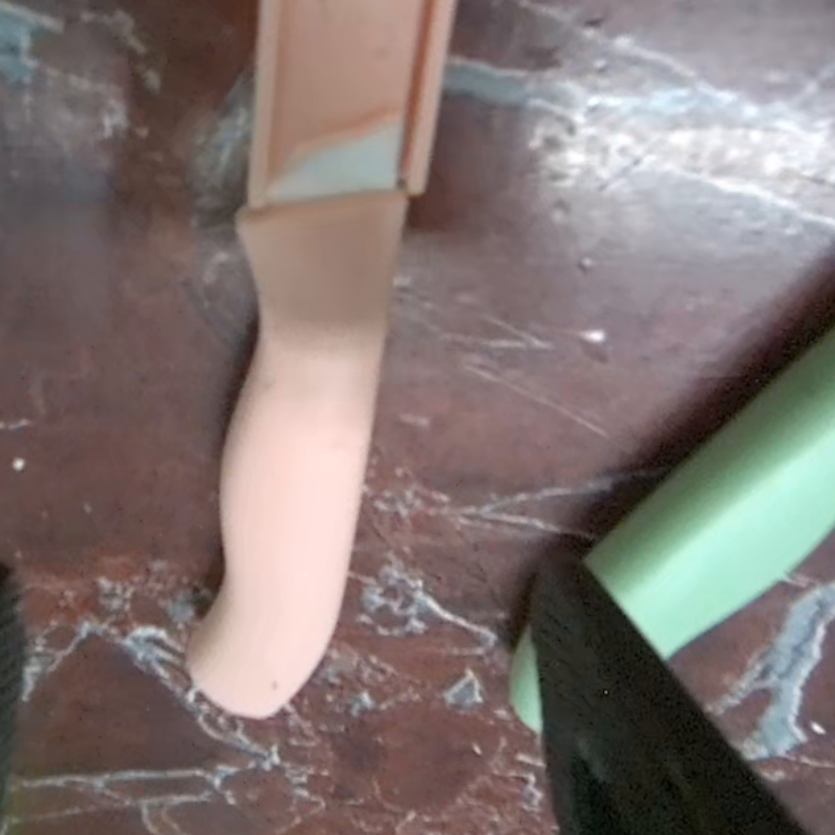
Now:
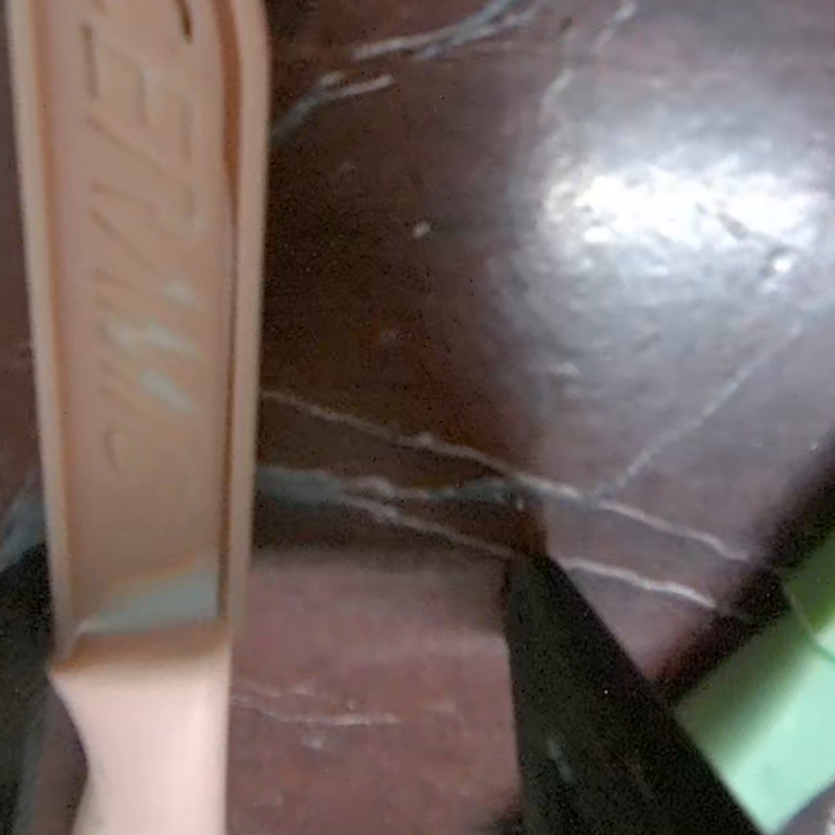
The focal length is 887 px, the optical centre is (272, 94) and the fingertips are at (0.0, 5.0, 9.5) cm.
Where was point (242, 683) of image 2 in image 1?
[412, 296]
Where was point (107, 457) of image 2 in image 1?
[318, 0]
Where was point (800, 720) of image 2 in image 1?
out of view
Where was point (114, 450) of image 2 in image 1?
out of view
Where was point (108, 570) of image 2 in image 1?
[303, 128]
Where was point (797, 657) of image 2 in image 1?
out of view
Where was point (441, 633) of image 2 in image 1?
[604, 255]
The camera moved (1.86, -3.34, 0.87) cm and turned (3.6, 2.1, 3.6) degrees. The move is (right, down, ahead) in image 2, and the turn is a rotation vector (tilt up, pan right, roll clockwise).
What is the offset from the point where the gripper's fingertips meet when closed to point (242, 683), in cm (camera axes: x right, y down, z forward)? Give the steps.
Match in image 1: (412, 296)
Lens distortion: small
Corrected for the turn = (412, 296) rotated by (-3.6, -2.1, -3.6) degrees = (395, 346)
Disparity in y = 346 - 683 = -337 px
Pixels from centre = 346 - 94 = 252 px
Depth = (focal length * move down - pixels from centre * move ahead) / disparity = (887 * (-3.34) - 252 * 0.87) / (-337) = (-2962.58 - 219.24) / (-337) = -3181.82 / (-337) = 9.4 cm
Right of the camera ≈ -0.3 cm
Down from the camera ≈ 5.9 cm
Offset = (right, down, depth) - fingertips = (-0.3, 5.9, 9.4) - (0.0, 5.0, 9.5) = (-0.3, 0.9, -0.1) cm
Between the fingers? yes
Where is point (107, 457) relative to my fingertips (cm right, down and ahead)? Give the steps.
Match in image 1: (318, 0)
Lens distortion: small
Corrected for the turn = (318, 0) rotated by (-3.6, -2.1, -3.6) degrees = (281, 54)
Disparity in y = 54 - 457 = -403 px
Pixels from centre = 54 - 94 = -40 px
Depth = (focal length * move down - pixels from centre * move ahead) / disparity = (887 * (-3.34) - (-40) * 0.87) / (-403) = (-2962.58 - (-34.8)) / (-403) = -2927.78 / (-403) = 7.3 cm
Right of the camera ≈ -1.4 cm
Down from the camera ≈ 2.8 cm
Offset = (right, down, depth) - fingertips = (-1.4, 2.8, 7.3) - (0.0, 5.0, 9.5) = (-1.4, -2.2, -2.2) cm
Between the fingers? no
